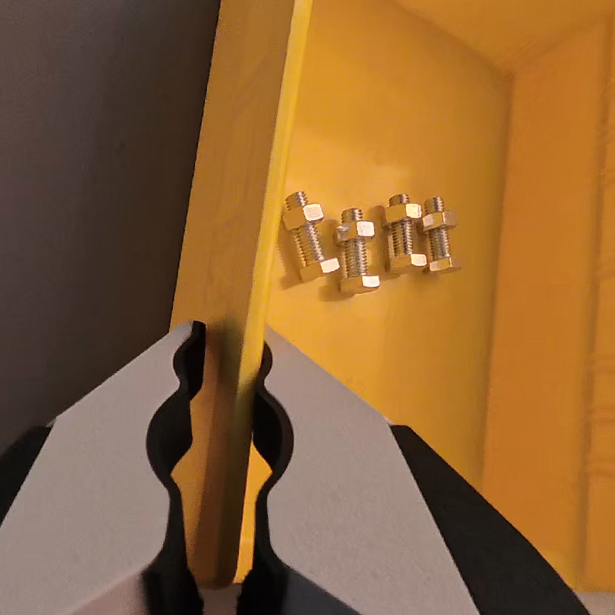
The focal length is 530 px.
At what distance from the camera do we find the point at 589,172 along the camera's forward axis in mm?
292

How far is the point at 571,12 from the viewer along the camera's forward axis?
304 mm

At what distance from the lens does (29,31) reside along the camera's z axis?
0.197 meters

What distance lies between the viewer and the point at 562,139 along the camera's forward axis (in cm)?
30.7

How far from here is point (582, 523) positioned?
24.5 cm

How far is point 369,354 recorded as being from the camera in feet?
0.838

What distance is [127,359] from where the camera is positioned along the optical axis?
0.638 ft

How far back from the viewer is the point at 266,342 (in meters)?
0.121

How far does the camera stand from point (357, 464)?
0.284ft
